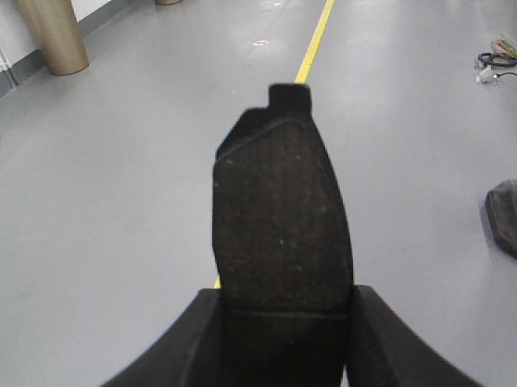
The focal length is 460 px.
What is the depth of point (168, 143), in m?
2.138
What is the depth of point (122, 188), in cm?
189.6
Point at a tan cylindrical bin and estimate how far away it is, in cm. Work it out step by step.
Position in the image: (51, 36)
Endpoints: (35, 40), (78, 26)
Size in pixels = sqrt((78 - 35)^2 + (40 - 26)^2) = 45 px
Real size ≈ 25.8 cm
Depth = focal length * real size / size in pixels = 460 * 25.8 / 45 = 263.7 cm
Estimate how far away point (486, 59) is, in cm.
252.5
